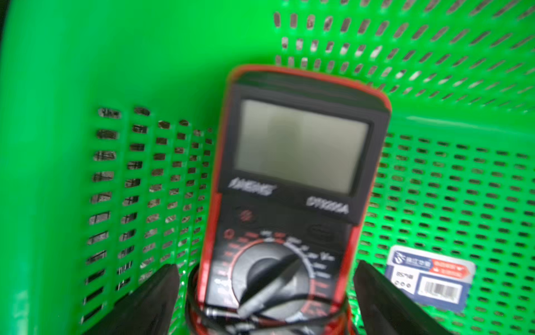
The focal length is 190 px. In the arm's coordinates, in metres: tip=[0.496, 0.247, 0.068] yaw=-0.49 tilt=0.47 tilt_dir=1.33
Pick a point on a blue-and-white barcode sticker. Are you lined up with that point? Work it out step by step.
Blue-and-white barcode sticker: at (430, 278)
Where the gripper would land: (267, 268)
Offset right in the picture ~ 0.108 m
Offset up in the picture ~ -0.020 m
Picture right, in the arm's axes = (cos(yaw), sin(yaw)) = (cos(-0.49), sin(-0.49)) = (0.882, -0.471)
Picture up, in the arm's axes = (-sin(yaw), cos(yaw)) = (0.471, 0.882)
Move = offset right * picture right + offset up * picture up = 0.108 * (0.882, -0.471) + (-0.020) * (0.471, 0.882) = (0.086, -0.069) m
Goal = tip + move = (0.496, 0.247) + (0.086, -0.069) = (0.582, 0.178) m
Distance to move = sqrt(0.086**2 + (-0.069)**2) = 0.110 m
Lined up (within 0.02 m)? 0.110 >= 0.02, so no
